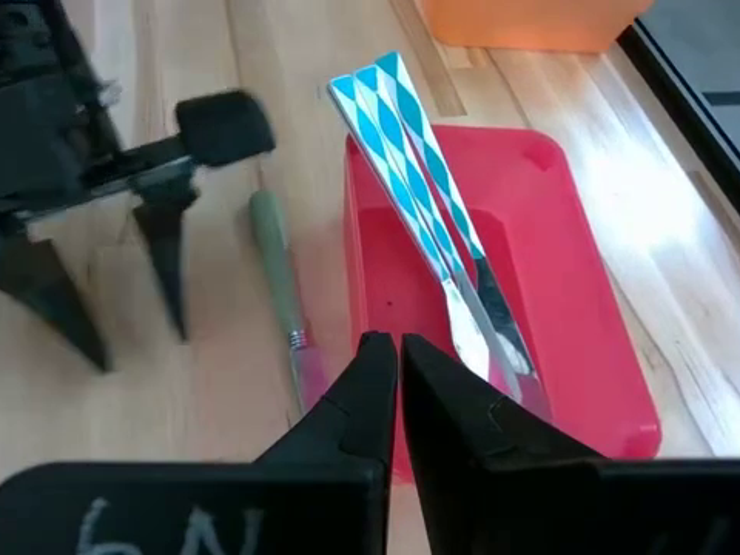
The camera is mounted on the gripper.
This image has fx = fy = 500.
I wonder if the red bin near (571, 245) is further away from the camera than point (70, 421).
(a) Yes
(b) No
a
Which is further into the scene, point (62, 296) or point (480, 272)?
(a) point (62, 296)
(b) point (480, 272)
b
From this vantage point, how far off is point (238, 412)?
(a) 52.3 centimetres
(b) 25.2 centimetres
b
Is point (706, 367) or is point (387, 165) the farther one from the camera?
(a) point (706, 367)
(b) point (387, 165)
a
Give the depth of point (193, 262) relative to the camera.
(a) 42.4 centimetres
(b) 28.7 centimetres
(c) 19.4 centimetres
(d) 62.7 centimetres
b
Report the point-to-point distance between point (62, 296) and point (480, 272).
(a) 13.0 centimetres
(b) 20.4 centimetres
b
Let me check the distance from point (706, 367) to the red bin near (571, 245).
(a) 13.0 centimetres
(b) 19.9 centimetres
a
